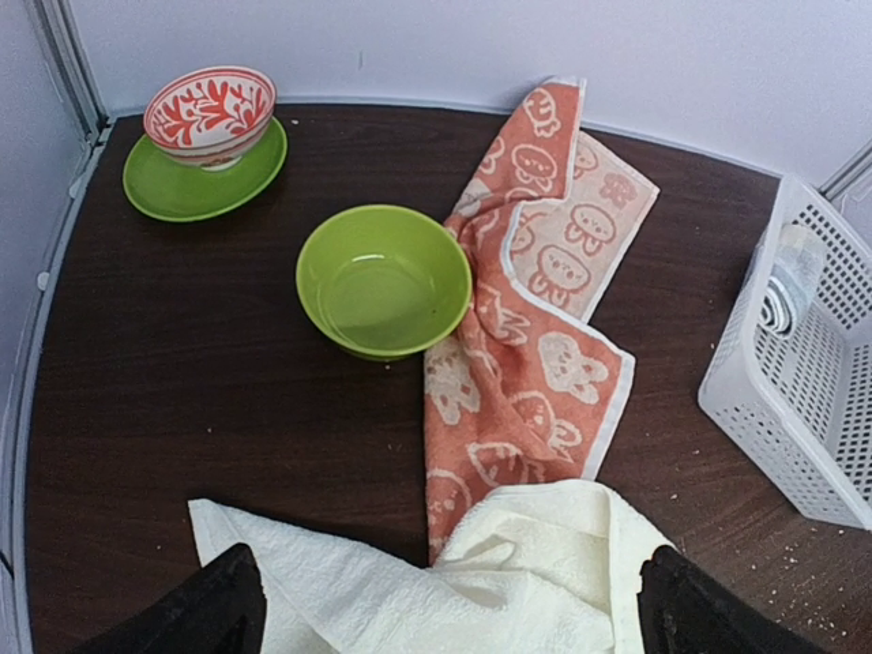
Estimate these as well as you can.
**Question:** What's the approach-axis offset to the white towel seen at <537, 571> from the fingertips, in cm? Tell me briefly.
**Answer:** Approx. 11.9 cm.

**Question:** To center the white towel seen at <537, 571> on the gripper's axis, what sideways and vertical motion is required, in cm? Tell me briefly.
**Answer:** You'd move 5.6 cm right and 15.9 cm down.

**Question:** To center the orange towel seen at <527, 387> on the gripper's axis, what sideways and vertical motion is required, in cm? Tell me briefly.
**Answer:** The gripper should go 5.3 cm right and 7.4 cm down.

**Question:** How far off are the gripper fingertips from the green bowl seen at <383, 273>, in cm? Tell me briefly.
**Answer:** Approximately 26.3 cm.

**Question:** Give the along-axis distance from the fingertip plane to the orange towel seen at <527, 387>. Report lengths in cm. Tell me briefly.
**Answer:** Looks like 21.3 cm.

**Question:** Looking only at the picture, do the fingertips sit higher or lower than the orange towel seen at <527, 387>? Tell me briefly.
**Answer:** The fingertips are lower in the picture.

